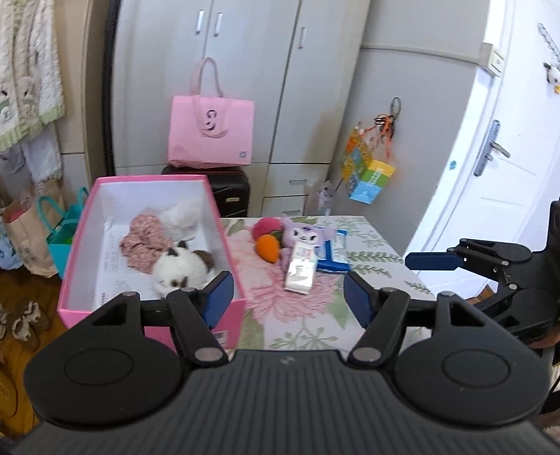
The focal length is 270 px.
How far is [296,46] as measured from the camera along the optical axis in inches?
36.03

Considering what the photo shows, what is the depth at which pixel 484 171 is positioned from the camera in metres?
0.76

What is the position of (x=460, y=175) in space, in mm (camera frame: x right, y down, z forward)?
(602, -168, 743)

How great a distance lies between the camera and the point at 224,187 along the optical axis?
3.132 feet

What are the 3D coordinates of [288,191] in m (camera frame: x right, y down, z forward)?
(0.045, -0.181, 1.359)

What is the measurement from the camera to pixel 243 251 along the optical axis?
1.604ft

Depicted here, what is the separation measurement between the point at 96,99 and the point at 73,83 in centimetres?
17.3

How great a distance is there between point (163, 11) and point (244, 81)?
1.444 ft

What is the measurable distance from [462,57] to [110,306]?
959mm

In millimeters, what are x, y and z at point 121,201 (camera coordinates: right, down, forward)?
(-285, -43, 424)

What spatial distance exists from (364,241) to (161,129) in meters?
0.85

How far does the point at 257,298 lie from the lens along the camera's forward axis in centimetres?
40.7

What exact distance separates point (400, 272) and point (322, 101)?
2.943 feet

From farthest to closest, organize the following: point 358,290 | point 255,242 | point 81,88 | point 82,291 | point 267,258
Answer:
point 81,88 > point 255,242 > point 267,258 > point 82,291 > point 358,290

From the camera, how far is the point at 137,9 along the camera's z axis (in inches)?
24.03

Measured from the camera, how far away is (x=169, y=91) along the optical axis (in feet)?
2.81

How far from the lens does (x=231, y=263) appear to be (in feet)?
1.00

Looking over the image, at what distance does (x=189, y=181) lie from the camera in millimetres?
453

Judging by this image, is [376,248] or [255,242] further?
[376,248]

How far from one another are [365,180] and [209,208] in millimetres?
696

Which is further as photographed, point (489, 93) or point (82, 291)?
point (489, 93)

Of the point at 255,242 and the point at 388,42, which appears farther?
the point at 388,42

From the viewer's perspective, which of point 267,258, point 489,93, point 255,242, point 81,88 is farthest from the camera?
point 81,88
